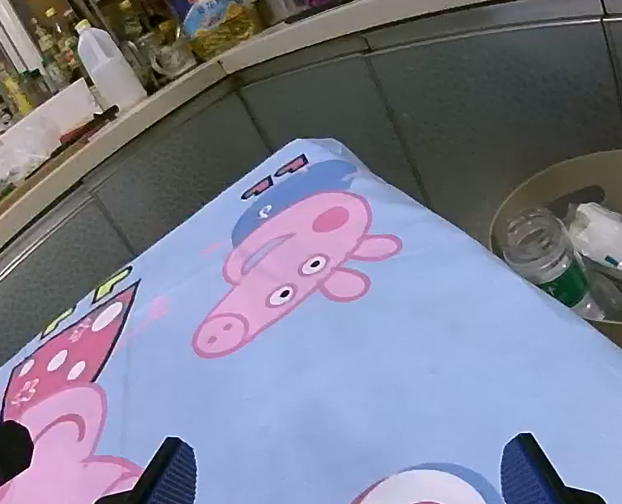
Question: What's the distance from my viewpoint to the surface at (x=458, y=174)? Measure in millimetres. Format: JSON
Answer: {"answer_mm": 758}

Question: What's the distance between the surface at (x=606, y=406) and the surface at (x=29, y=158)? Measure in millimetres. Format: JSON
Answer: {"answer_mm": 1363}

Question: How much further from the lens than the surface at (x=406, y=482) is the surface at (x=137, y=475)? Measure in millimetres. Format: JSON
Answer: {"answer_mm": 78}

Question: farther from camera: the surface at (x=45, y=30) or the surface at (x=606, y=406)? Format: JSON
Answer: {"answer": "surface at (x=45, y=30)"}

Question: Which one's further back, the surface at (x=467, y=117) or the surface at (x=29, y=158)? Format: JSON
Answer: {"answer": "surface at (x=29, y=158)"}

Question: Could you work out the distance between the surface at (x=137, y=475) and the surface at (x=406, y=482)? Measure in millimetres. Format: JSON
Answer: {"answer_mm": 174}

